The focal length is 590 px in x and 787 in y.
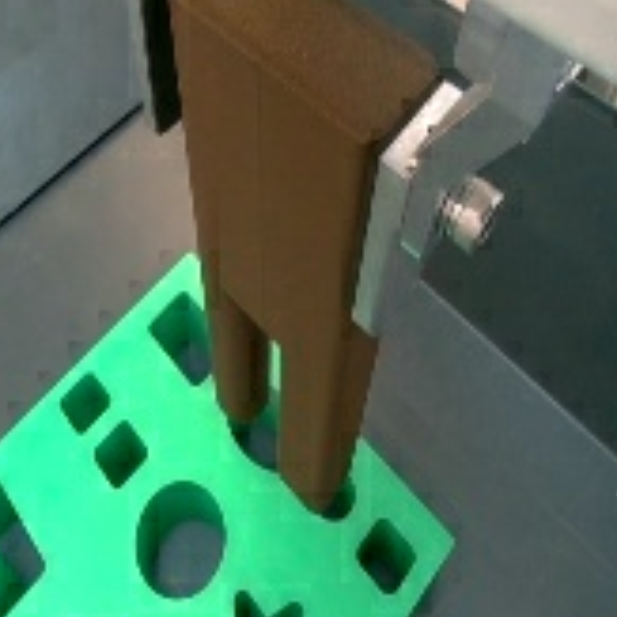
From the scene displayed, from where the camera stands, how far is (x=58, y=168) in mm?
529

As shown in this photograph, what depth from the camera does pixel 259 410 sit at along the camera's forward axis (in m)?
0.24

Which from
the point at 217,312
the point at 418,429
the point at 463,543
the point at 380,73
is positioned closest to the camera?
the point at 380,73

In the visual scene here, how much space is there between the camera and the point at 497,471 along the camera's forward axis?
16.52 inches

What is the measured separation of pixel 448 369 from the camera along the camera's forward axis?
0.45m

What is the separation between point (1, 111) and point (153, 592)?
1.194ft

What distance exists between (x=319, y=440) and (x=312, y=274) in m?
0.06

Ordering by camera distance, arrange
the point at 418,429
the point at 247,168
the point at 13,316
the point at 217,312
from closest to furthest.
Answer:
the point at 247,168 → the point at 217,312 → the point at 418,429 → the point at 13,316

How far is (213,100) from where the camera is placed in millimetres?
140

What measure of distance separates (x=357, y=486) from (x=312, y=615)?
0.06m

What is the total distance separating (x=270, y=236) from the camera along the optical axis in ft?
0.50

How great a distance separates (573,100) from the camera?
343 mm

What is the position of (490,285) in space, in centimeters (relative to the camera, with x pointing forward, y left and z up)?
(44.3, -12.9, 1.2)

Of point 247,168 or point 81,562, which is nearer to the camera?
point 247,168

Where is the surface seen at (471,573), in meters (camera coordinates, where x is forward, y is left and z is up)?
(0.389, -0.102, -0.127)

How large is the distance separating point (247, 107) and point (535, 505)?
1.145 feet

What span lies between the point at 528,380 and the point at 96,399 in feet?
1.02

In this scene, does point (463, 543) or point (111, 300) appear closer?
point (463, 543)

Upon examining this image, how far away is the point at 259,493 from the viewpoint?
353 mm

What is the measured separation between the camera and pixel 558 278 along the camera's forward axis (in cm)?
40.2

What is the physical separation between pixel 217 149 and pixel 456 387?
13.13 inches

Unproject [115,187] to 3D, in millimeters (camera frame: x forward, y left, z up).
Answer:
(525, 177, 83)

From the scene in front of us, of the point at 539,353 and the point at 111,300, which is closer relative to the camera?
the point at 539,353
